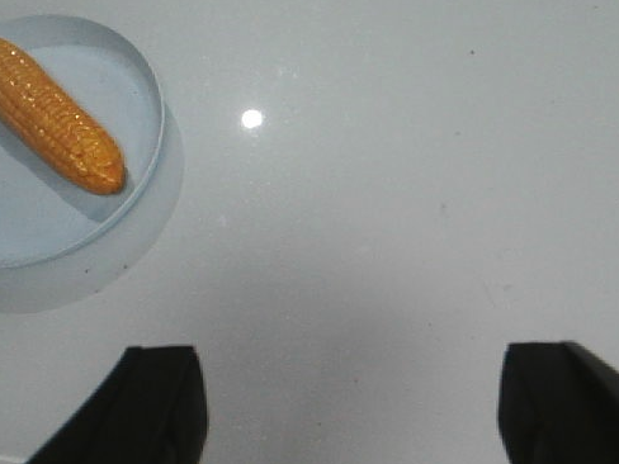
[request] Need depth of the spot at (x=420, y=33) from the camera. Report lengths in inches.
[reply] About 17.1 inches
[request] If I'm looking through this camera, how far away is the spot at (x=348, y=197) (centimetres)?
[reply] About 39.4 centimetres
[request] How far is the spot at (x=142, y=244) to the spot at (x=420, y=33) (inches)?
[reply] About 9.3 inches
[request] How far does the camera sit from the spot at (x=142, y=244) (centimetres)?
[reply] About 39.6 centimetres
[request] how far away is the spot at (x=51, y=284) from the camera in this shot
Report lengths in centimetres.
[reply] About 39.2 centimetres
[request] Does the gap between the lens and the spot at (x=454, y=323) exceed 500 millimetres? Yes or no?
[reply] No
